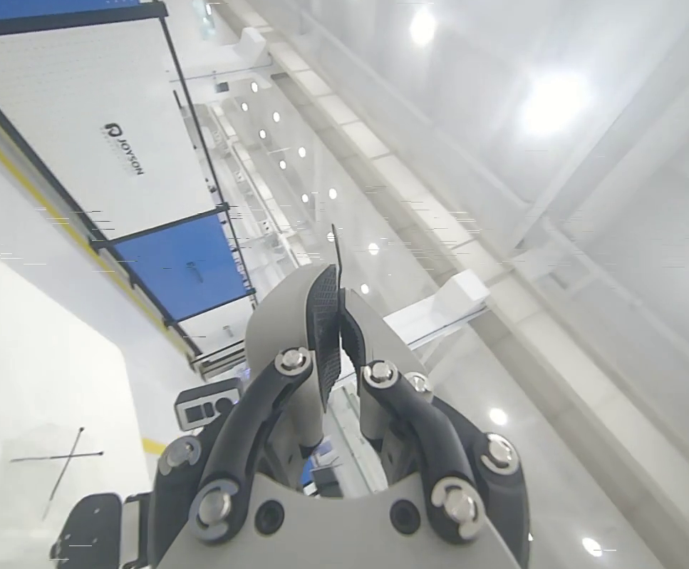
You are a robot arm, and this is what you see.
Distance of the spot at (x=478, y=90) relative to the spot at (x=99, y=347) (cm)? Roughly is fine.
405 cm
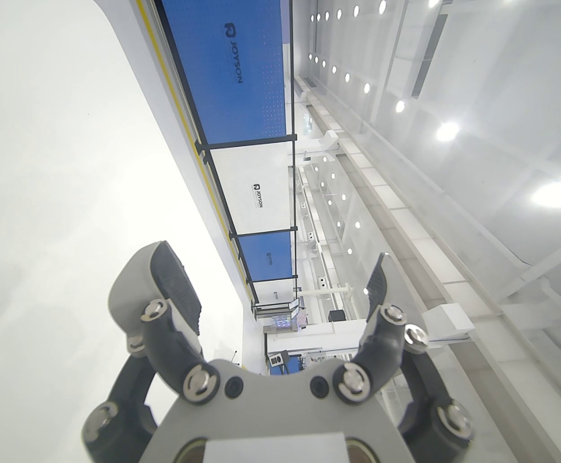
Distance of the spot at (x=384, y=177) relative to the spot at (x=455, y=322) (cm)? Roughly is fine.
340 cm
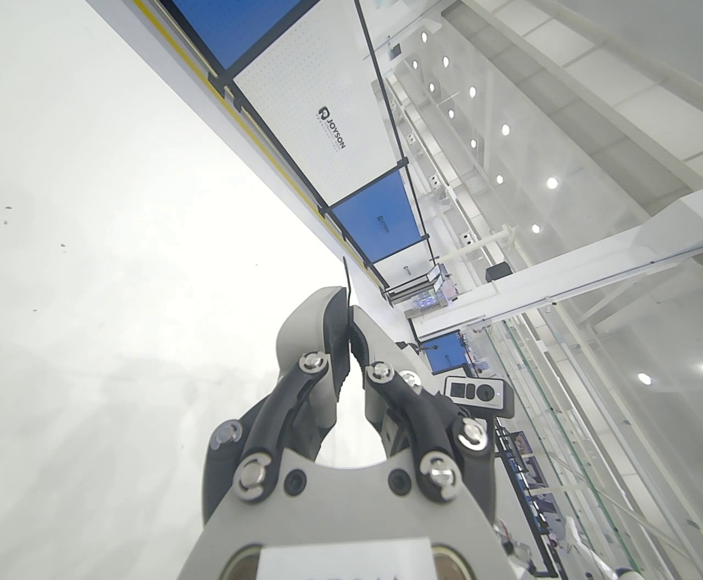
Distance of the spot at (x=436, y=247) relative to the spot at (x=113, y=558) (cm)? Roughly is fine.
524 cm
